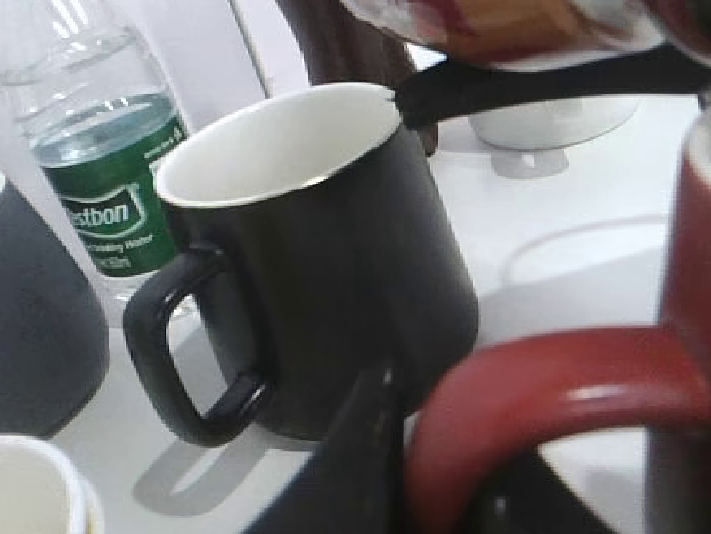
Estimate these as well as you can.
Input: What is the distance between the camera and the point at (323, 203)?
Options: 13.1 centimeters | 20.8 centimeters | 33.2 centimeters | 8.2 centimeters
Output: 20.8 centimeters
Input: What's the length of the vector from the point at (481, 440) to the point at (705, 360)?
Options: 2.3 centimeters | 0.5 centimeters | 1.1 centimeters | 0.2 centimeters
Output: 2.3 centimeters
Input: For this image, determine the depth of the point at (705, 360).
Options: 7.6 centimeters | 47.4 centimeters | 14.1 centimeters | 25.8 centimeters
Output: 7.6 centimeters
